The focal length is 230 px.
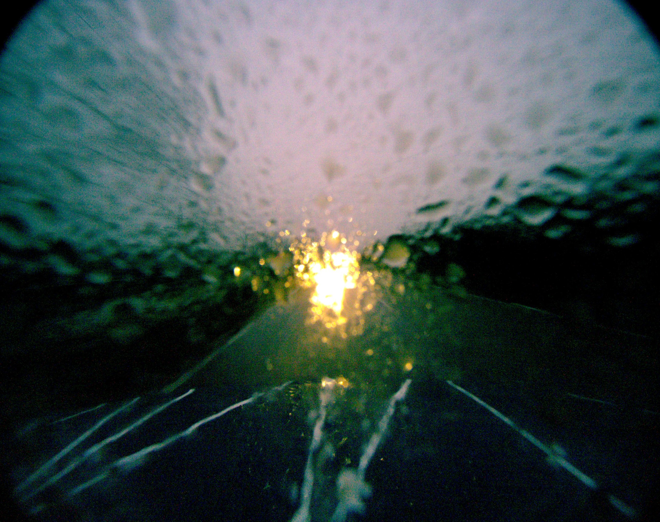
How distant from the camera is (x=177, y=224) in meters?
13.1

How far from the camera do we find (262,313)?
26.2 feet

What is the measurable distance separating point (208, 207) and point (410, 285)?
13.8 meters

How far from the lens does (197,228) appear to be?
13724 mm

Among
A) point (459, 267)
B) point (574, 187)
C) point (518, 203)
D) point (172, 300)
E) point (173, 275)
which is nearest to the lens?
point (574, 187)

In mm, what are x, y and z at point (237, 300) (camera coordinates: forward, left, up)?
(15803, 6391, -2541)

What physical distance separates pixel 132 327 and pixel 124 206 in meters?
7.46

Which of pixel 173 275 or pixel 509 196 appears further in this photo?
pixel 173 275

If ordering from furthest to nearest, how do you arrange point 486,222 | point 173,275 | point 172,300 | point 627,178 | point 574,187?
point 173,275 > point 172,300 > point 486,222 > point 574,187 > point 627,178

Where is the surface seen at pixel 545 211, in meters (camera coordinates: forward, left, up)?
(13.49, -12.49, 3.03)

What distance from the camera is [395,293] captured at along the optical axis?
11497mm

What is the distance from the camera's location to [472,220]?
19.2 meters

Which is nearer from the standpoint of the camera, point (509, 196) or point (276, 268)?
point (509, 196)

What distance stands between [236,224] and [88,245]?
23.5 ft

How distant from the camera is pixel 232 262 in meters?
17.8

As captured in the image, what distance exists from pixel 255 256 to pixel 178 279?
1594 cm

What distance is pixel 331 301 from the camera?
9739mm

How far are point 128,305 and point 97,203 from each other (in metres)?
16.4

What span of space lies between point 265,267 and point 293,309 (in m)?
15.9

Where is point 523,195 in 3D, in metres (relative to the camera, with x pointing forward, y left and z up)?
(13.29, -11.00, 3.90)

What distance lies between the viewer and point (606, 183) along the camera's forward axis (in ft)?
31.2

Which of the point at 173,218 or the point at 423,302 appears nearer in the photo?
the point at 423,302

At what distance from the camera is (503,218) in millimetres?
14456
